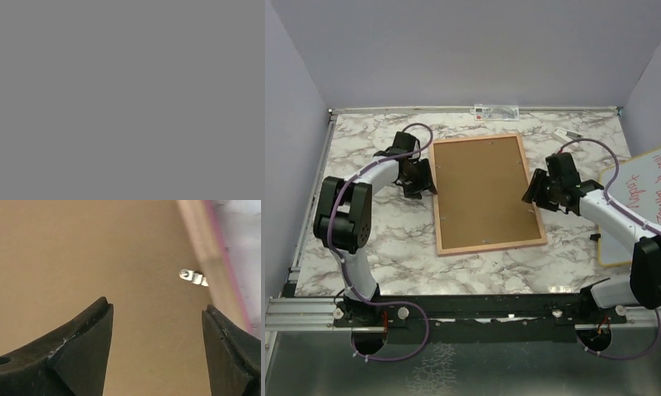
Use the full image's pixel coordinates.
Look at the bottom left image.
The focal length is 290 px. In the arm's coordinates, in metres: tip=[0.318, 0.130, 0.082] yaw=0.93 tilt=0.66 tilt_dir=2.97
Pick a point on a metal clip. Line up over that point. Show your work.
Metal clip: at (193, 276)
Going straight down, the gripper lands at: (193, 273)
Error right in the image ≈ 0.000 m
Error up in the image ≈ -0.002 m
Image right, in the arm's axes = (cos(yaw), sin(yaw)) = (cos(0.93), sin(0.93)) = (0.598, 0.802)
Image up, in the arm's axes = (-sin(yaw), cos(yaw)) = (-0.802, 0.598)
Move = error right × image right + error up × image up = 0.000 × (0.598, 0.802) + (-0.002) × (-0.802, 0.598) = (0.002, -0.001) m
Goal = tip + move = (0.318, 0.130) + (0.002, -0.001) = (0.320, 0.129) m
Distance to move = √(0.002² + (-0.001)²) = 0.002 m
Lined up to begin with (within 0.02 m)? 0.002 < 0.02, so yes
